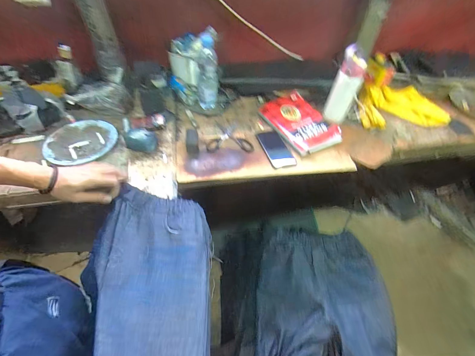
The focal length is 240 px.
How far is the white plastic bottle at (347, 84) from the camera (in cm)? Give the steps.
Opposite edges: (359, 47), (331, 123)
Actual size across the line of sight ≈ 27.9 cm
Size in the image = √((359 − 331)² + (123 − 47)²) = 81 px
Distance from the camera = focal length × actual size ÷ size in the image = 240 × 27.9 ÷ 81 = 82.7 cm
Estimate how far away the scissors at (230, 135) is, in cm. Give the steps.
Opposite edges: (205, 145), (253, 146)
Actual size across the line of sight ≈ 15.6 cm
Size in the image = √((253 − 205)² + (146 − 145)²) = 48 px
Distance from the camera = focal length × actual size ÷ size in the image = 240 × 15.6 ÷ 48 = 78.0 cm
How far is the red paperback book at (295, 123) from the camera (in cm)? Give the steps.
Opposite edges: (277, 97), (329, 147)
Actual size across the line of sight ≈ 25.1 cm
Size in the image = √((329 − 277)² + (147 − 97)²) = 72 px
Distance from the camera = focal length × actual size ÷ size in the image = 240 × 25.1 ÷ 72 = 83.7 cm
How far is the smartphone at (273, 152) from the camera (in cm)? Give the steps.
Opposite edges: (266, 131), (286, 167)
Actual size across the line of sight ≈ 13.2 cm
Size in the image = √((286 − 266)² + (167 − 131)²) = 41 px
Distance from the camera = focal length × actual size ÷ size in the image = 240 × 13.2 ÷ 41 = 77.3 cm
